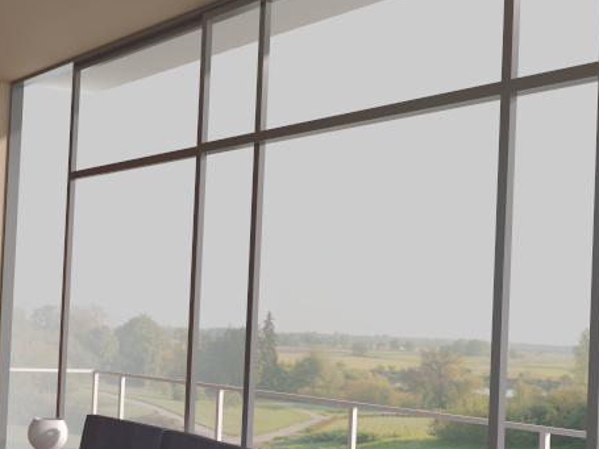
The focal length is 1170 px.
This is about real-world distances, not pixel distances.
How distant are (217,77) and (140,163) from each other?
62.4ft

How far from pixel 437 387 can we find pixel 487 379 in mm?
1050

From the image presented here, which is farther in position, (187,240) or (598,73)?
(187,240)

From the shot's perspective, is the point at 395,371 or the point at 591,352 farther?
the point at 395,371

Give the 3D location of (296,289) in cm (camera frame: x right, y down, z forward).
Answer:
(-6, 139, 2509)

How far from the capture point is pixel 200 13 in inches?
249

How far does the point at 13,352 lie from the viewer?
25.3 m

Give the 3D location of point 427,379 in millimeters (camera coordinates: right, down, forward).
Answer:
(2693, 3289, 24746)

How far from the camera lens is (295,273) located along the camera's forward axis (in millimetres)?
25119

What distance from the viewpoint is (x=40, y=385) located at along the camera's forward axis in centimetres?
2523

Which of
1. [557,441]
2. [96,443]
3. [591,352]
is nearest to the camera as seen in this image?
[591,352]

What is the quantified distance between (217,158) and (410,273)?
15.8 feet

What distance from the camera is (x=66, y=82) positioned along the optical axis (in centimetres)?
839

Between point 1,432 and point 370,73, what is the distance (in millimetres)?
18187

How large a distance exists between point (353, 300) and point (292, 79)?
16.3 feet

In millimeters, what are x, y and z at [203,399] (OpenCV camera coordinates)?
(-2073, 3783, 24989)

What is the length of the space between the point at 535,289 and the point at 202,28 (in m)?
19.4

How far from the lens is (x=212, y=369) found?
2503cm

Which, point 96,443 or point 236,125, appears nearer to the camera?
point 96,443

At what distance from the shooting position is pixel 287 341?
2500cm

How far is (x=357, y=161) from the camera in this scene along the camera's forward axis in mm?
25246

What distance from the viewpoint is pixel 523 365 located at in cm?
2465

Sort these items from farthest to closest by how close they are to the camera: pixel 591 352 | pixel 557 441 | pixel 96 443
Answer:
1. pixel 557 441
2. pixel 96 443
3. pixel 591 352
